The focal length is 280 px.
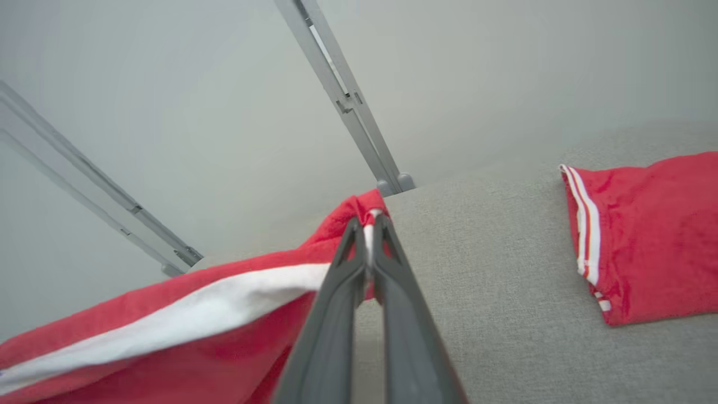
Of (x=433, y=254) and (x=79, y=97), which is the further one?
(x=79, y=97)

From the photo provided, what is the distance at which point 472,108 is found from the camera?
25.63 inches

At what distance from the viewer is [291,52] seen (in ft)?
2.110

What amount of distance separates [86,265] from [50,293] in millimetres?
350

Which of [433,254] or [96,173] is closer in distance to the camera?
[433,254]

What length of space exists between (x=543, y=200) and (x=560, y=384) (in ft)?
0.690

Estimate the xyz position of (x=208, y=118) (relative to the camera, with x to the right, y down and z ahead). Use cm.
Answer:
(-43.0, -23.9, 79.7)

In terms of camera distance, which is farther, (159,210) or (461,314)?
(159,210)

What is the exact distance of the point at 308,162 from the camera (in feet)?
2.751

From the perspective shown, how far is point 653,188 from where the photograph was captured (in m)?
0.262

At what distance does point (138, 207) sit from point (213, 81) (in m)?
0.744

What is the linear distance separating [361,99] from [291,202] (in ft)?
1.457

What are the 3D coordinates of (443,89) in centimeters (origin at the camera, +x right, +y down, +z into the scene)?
(19.9, -25.8, 63.7)

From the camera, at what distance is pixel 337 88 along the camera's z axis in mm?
682

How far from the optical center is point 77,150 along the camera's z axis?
971mm

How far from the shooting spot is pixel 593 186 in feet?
0.979

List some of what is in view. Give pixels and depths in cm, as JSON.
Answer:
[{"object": "folded garment", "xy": [645, 235], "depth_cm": 22.8}]

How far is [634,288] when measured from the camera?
0.694 ft
